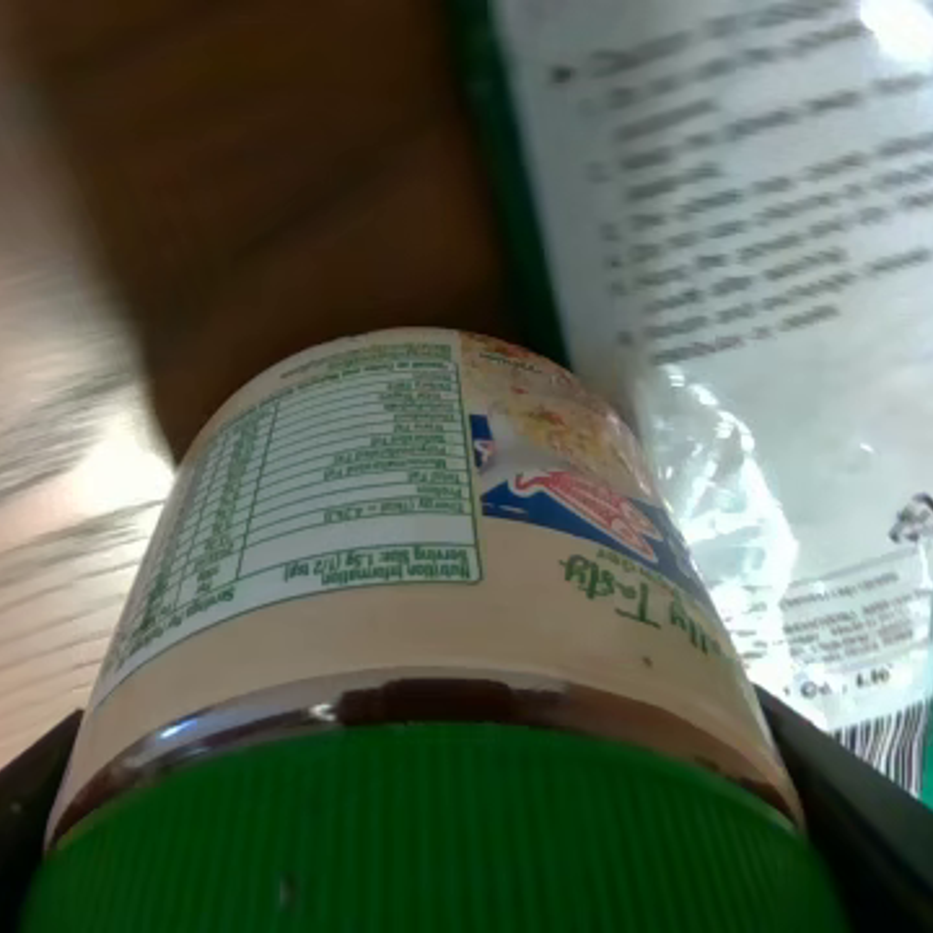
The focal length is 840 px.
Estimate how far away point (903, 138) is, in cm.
10.1
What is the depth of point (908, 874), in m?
0.06
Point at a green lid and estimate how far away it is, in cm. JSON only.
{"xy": [447, 828], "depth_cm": 5.1}
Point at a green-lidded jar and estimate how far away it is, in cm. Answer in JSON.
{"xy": [423, 737], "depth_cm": 5.5}
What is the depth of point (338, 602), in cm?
6.5
